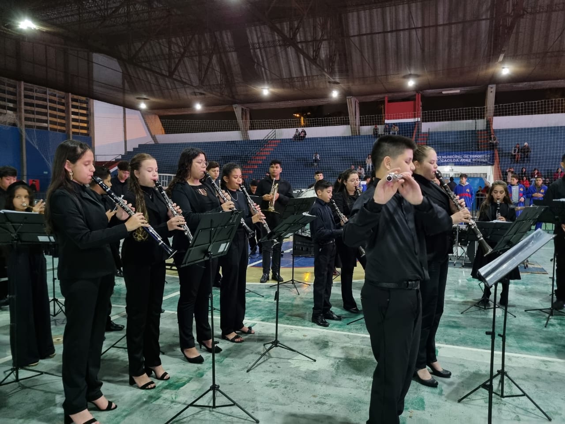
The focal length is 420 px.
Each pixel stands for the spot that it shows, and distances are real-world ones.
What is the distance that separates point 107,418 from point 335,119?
21274 millimetres

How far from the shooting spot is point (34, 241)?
12.0ft

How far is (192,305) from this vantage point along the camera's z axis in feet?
13.0

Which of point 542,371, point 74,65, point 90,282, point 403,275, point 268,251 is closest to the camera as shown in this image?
point 403,275

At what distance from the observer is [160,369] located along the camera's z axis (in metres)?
3.64

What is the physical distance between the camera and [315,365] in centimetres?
393

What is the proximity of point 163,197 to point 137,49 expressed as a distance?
18675mm

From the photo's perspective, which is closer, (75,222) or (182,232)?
(75,222)

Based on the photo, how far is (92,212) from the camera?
114 inches

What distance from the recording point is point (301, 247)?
6.43m

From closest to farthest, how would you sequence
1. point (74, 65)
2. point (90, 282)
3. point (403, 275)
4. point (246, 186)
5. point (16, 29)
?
point (403, 275)
point (90, 282)
point (16, 29)
point (74, 65)
point (246, 186)

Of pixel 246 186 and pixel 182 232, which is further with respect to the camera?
pixel 246 186

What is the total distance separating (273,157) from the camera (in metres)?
22.2

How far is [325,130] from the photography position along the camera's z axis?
2264 cm

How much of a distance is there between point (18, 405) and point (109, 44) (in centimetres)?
1758

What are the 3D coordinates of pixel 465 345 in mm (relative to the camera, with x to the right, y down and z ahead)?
(1958, 1426, 4434)

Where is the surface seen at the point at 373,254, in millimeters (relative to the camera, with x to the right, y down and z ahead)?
(527, 247, 2410)

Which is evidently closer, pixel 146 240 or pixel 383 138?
pixel 383 138

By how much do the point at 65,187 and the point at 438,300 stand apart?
317 centimetres

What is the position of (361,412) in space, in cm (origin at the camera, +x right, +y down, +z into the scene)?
(59, 149, 309)

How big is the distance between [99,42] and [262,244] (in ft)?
47.0

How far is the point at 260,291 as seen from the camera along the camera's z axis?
6559 mm

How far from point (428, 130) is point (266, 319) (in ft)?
57.9
